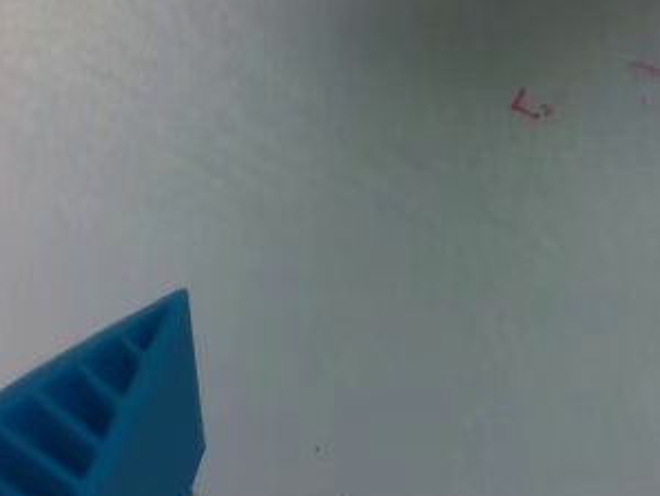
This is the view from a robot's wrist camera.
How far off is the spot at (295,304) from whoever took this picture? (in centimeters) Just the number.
41
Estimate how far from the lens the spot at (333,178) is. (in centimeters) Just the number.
39
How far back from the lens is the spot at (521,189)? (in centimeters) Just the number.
39
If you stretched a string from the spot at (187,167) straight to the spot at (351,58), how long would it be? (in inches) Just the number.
2
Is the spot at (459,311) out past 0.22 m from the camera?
Yes.
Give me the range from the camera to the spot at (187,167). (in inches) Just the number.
15
